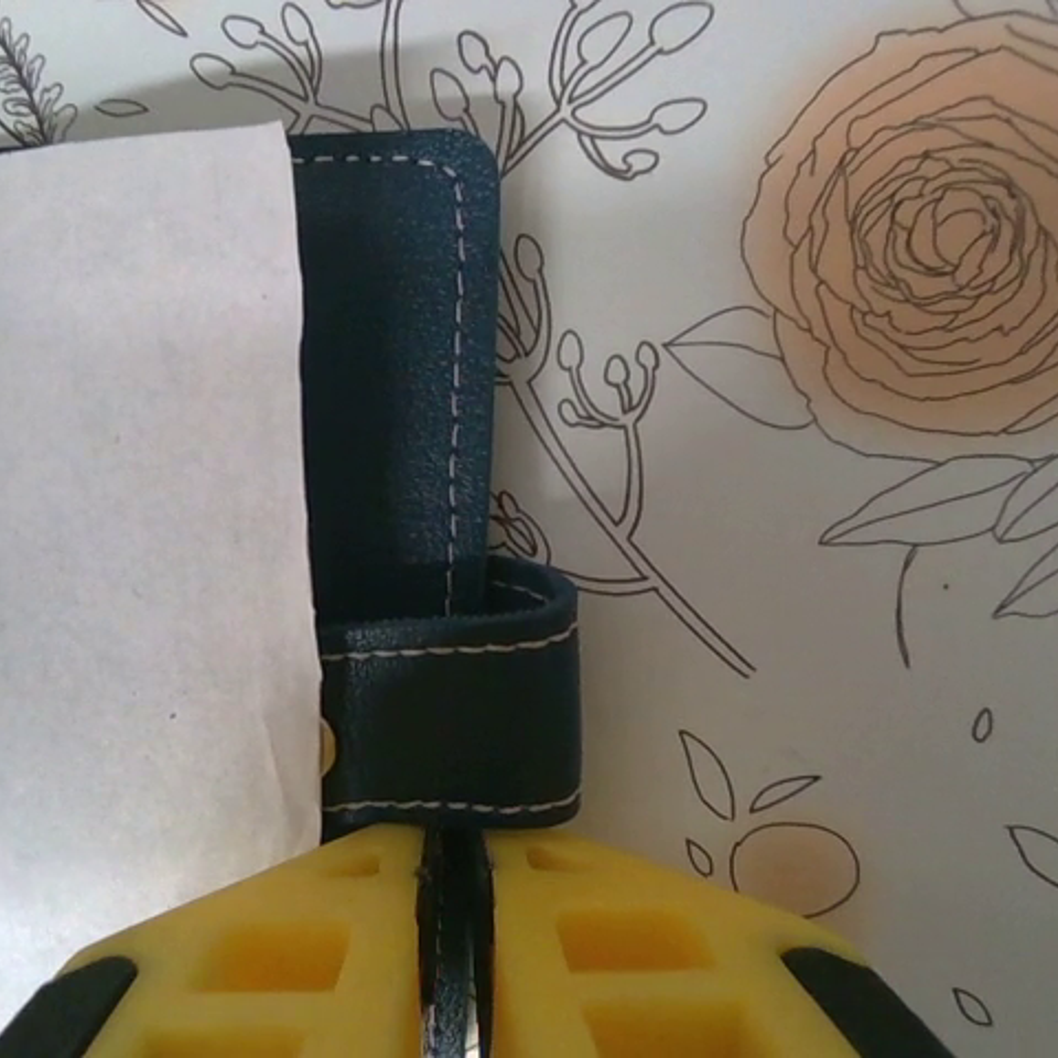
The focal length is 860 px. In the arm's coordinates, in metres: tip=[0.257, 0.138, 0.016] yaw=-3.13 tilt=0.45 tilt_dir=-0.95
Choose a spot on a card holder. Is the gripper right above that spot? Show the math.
Card holder: pixel (393, 353)
Spot straight below the gripper: (453, 856)
Offset right in the picture: about -0.004 m
Offset up in the picture: about 0.053 m
Picture right, in the arm's axes = (cos(yaw), sin(yaw)) = (cos(-3.13), sin(-3.13)) = (-1.000, -0.012)
Picture up, in the arm's axes = (-sin(yaw), cos(yaw)) = (0.012, -1.000)
Move = offset right * picture right + offset up * picture up = -0.004 * (-1.000, -0.012) + 0.053 * (0.012, -1.000) = (0.005, -0.053) m
Goal = tip + move = (0.257, 0.138) + (0.005, -0.053) = (0.262, 0.085) m
Distance to move = sqrt(0.005^2 + (-0.053)^2) = 0.053 m
Lined up (within 0.02 m)? 0.053 >= 0.02, so no
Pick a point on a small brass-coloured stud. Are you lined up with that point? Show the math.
Small brass-coloured stud: pixel (327, 750)
Spot straight below the gripper: (453, 856)
Offset right in the picture: about -0.009 m
Offset up in the picture: about 0.015 m
Picture right, in the arm's axes = (cos(yaw), sin(yaw)) = (cos(-3.13), sin(-3.13)) = (-1.000, -0.012)
Picture up, in the arm's axes = (-sin(yaw), cos(yaw)) = (0.012, -1.000)
Move = offset right * picture right + offset up * picture up = -0.009 * (-1.000, -0.012) + 0.015 * (0.012, -1.000) = (0.009, -0.015) m
Goal = tip + move = (0.257, 0.138) + (0.009, -0.015) = (0.266, 0.123) m
Distance to move = sqrt(0.009^2 + (-0.015)^2) = 0.017 m
Lined up (within 0.02 m)? 0.017 < 0.02, so yes
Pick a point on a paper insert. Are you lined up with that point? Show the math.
Paper insert: pixel (106, 552)
Spot straight below the gripper: (453, 856)
Offset right in the picture: about -0.032 m
Offset up in the picture: about 0.033 m
Picture right, in the arm's axes = (cos(yaw), sin(yaw)) = (cos(-3.13), sin(-3.13)) = (-1.000, -0.012)
Picture up, in the arm's axes = (-sin(yaw), cos(yaw)) = (0.012, -1.000)
Move = offset right * picture right + offset up * picture up = -0.032 * (-1.000, -0.012) + 0.033 * (0.012, -1.000) = (0.032, -0.033) m
Goal = tip + move = (0.257, 0.138) + (0.032, -0.033) = (0.289, 0.105) m
Distance to move = sqrt(0.032^2 + (-0.033)^2) = 0.046 m
Lined up (within 0.02 m)? 0.046 >= 0.02, so no
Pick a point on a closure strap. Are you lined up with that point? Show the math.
Closure strap: pixel (448, 717)
Spot straight below the gripper: (453, 856)
Offset right in the picture: about 0.002 m
Offset up in the picture: about 0.019 m
Picture right, in the arm's axes = (cos(yaw), sin(yaw)) = (cos(-3.13), sin(-3.13)) = (-1.000, -0.012)
Picture up, in the arm's axes = (-sin(yaw), cos(yaw)) = (0.012, -1.000)
Move = offset right * picture right + offset up * picture up = 0.002 * (-1.000, -0.012) + 0.019 * (0.012, -1.000) = (-0.002, -0.019) m
Goal = tip + move = (0.257, 0.138) + (-0.002, -0.019) = (0.255, 0.119) m
Distance to move = sqrt((-0.002)^2 + (-0.019)^2) = 0.019 m
Lined up (within 0.02 m)? 0.019 < 0.02, so yes
